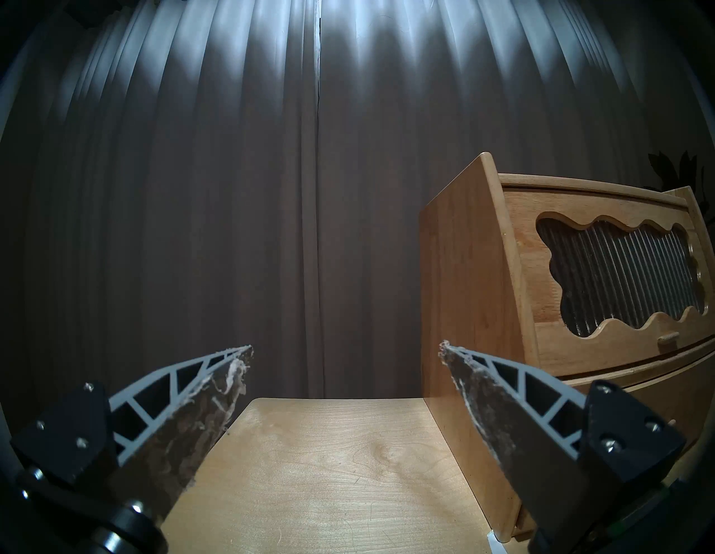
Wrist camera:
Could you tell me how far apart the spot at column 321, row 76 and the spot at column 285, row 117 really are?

The distance is about 26.6 cm.

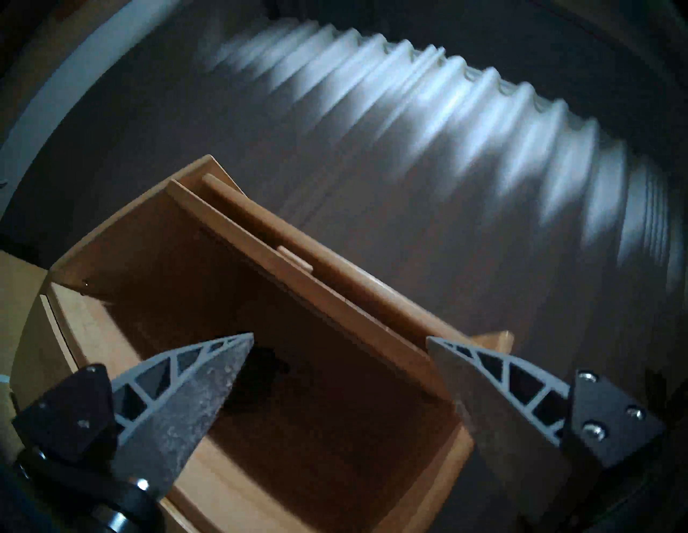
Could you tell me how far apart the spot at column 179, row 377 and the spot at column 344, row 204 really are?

The distance is about 120.7 cm.

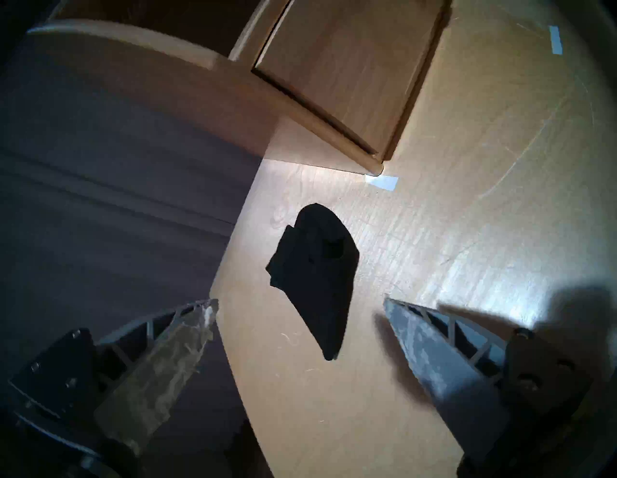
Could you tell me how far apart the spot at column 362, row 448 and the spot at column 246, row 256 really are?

The distance is about 35.5 cm.

